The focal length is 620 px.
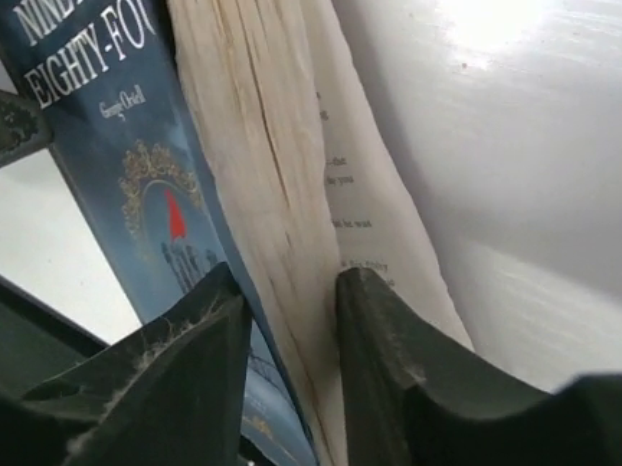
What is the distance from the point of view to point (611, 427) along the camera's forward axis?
0.107ft

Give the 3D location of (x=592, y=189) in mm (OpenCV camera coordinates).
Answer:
(63, -10, 140)

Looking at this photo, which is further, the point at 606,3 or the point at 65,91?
the point at 65,91

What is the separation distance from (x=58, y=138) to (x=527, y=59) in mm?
161

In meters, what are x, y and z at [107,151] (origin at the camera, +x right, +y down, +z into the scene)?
(-0.064, -0.026, 0.193)

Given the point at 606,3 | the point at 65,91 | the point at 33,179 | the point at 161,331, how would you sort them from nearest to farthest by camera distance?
the point at 161,331
the point at 606,3
the point at 65,91
the point at 33,179

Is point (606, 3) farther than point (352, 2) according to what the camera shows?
No

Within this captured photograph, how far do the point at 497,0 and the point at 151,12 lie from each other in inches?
2.99

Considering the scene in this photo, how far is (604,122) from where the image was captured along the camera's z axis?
0.430ft

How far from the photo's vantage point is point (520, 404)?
0.07m

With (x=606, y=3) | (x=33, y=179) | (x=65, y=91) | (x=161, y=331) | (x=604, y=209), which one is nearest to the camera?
(x=161, y=331)

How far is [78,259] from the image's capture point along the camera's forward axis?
29.1 cm

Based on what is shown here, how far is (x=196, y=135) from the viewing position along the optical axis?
5.58 inches

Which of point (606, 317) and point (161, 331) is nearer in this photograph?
point (161, 331)

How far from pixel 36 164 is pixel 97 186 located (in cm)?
7.8

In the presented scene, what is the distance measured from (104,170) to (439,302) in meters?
0.12

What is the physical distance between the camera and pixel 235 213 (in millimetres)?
138

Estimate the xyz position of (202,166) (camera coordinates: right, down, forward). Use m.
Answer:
(-0.025, -0.015, 0.142)

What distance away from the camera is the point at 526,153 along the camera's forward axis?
144mm

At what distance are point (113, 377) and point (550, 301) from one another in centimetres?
11.8

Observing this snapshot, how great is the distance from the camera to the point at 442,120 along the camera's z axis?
0.15m

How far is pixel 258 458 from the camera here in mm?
285

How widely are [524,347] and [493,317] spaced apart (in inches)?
0.45
